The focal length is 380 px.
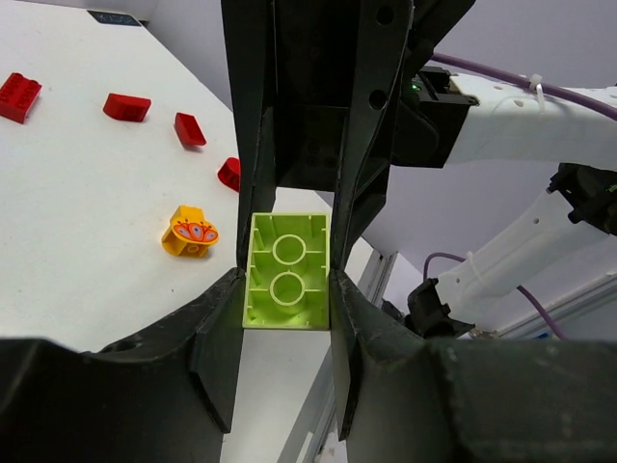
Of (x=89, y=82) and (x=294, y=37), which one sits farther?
(x=89, y=82)

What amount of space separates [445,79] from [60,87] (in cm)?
50.5

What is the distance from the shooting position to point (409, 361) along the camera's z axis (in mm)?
42

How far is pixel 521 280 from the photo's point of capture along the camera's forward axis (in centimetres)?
44.9

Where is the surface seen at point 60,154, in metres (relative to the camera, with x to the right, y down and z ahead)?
(-0.290, -0.097, 0.450)

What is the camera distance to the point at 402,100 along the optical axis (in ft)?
0.869

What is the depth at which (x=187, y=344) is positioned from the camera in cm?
7.6

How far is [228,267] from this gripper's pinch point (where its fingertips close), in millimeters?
373

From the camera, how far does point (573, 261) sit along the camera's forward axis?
0.741 meters

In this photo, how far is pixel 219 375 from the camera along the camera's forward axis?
0.098 meters

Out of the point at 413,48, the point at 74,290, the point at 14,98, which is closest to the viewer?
the point at 413,48

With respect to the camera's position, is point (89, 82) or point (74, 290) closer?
point (74, 290)

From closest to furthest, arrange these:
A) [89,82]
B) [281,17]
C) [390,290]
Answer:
1. [281,17]
2. [89,82]
3. [390,290]

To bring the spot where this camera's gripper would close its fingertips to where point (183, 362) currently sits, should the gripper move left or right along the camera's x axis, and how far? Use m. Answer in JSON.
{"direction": "left", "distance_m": 0.017}

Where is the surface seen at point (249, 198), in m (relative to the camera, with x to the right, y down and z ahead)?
(-0.022, -0.016, 0.162)

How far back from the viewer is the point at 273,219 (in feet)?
0.507

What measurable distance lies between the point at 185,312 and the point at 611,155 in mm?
382

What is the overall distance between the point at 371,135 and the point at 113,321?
0.326 meters

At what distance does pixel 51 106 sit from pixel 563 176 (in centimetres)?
61.9

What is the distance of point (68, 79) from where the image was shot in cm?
53.7

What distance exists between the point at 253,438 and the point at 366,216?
30.1 centimetres

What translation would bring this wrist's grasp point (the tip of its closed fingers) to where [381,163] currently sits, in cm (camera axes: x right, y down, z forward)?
(4.6, -5.3, 4.1)

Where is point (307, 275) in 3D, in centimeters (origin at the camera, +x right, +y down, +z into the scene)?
(0.2, 1.6, 14.7)

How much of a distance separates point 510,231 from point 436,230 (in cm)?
34.9

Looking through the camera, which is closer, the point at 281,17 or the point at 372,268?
the point at 281,17

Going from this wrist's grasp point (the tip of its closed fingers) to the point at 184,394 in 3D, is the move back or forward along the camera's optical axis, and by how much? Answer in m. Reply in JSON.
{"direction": "back", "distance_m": 0.079}

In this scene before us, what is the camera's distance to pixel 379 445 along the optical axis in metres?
0.064
